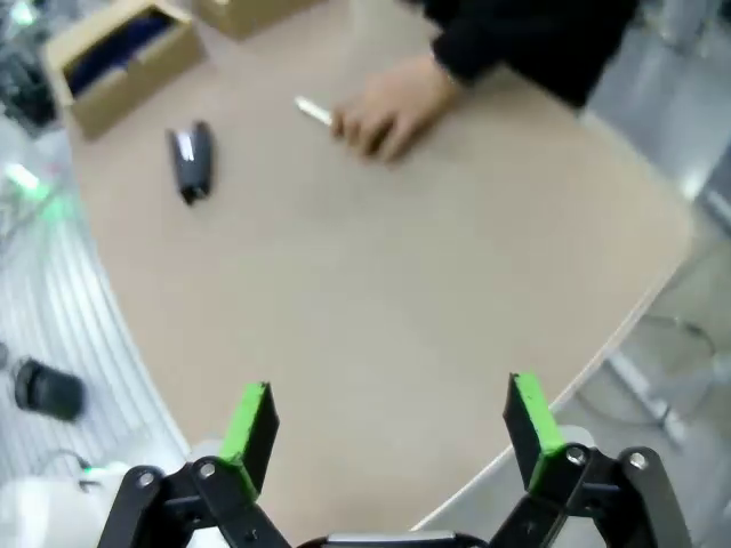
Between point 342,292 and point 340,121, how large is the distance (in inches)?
8.31

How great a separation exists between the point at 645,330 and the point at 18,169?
171.1 centimetres

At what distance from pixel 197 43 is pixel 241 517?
0.695 m

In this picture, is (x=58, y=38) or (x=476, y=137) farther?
(x=58, y=38)

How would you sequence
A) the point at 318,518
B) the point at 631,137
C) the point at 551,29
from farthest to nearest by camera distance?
the point at 631,137
the point at 551,29
the point at 318,518

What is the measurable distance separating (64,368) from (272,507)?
0.476 m

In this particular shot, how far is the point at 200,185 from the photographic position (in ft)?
1.476

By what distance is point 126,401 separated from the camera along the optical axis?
52.3cm

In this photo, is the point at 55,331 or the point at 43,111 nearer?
the point at 55,331

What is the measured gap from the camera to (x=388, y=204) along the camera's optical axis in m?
0.440

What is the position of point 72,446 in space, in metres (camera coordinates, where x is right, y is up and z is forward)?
(-0.455, -0.255, 0.499)

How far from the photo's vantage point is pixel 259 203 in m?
0.457

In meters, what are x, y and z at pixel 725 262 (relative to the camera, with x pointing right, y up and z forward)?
(1.330, 0.079, 1.121)

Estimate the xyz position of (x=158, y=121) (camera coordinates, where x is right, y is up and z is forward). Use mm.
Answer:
(-313, 244, 544)

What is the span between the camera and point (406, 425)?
34.7 centimetres

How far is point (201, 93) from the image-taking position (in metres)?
0.558

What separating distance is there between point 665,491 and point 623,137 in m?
1.593

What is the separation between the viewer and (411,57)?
1.786 feet

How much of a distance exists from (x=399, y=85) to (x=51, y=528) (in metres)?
0.589

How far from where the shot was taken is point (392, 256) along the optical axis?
16.34 inches

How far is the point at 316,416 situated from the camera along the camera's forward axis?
358mm

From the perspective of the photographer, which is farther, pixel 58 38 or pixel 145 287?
pixel 58 38

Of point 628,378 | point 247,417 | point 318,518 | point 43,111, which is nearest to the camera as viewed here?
point 247,417
